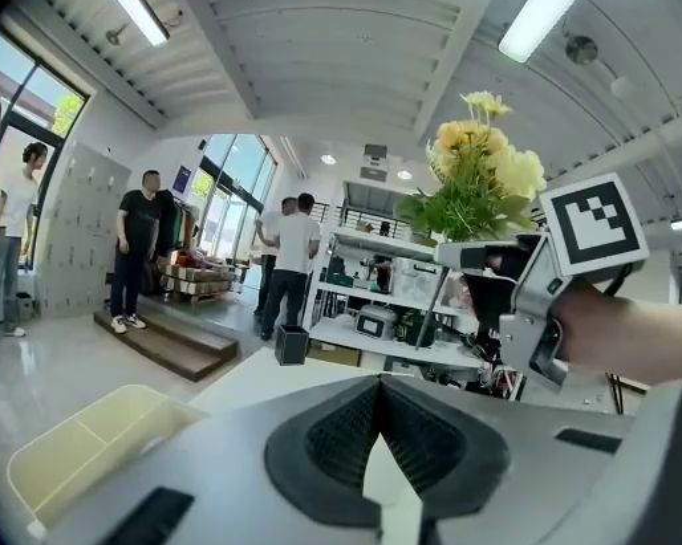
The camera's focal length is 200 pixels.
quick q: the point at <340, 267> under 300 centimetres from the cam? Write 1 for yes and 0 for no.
1
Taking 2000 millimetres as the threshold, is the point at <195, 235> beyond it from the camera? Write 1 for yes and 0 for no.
1
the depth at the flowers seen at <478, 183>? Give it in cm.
17.2 centimetres from the camera.
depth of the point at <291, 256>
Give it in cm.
Its depth is about 191.0 centimetres.
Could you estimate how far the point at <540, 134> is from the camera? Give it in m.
That's 1.115 metres.
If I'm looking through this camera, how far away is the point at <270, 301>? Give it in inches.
About 75.5 inches from the camera.
